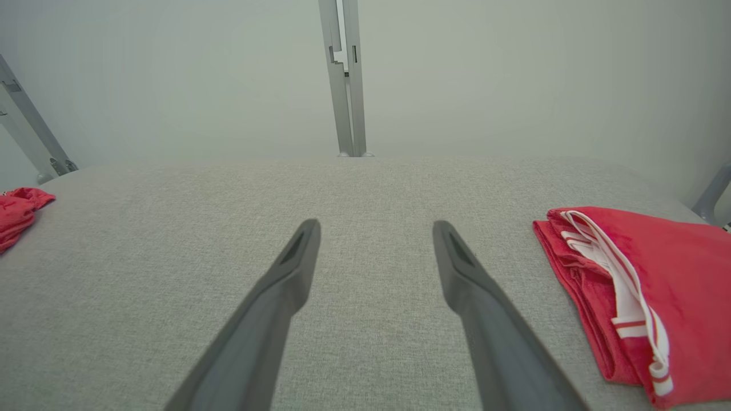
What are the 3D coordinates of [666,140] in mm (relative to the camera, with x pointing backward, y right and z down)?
(-662, 749, -157)

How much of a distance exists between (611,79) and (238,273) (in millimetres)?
829

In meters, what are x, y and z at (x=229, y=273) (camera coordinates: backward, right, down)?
(-0.267, -0.129, 0.067)

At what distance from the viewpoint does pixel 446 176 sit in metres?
0.400

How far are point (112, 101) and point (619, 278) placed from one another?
1.149m

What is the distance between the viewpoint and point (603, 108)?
0.641 meters

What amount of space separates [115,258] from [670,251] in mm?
535

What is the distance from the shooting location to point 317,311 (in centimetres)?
23.1

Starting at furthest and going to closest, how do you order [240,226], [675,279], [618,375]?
[240,226] > [675,279] > [618,375]

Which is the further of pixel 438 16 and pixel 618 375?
pixel 438 16

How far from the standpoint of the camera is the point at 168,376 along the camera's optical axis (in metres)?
0.199

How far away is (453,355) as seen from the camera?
0.656ft

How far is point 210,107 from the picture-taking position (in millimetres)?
760

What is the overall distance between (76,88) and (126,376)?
3.240 feet

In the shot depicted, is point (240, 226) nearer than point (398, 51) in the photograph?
Yes

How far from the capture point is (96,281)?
270 millimetres

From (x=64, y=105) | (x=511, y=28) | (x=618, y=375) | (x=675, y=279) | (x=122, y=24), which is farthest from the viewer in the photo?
(x=64, y=105)

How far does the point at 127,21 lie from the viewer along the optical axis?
657 mm

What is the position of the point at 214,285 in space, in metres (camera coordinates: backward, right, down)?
(-0.257, -0.138, 0.075)

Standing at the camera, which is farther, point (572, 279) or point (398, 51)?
point (398, 51)

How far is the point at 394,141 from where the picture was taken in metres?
0.755

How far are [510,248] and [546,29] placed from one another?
0.556 metres

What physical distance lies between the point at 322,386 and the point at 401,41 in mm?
655
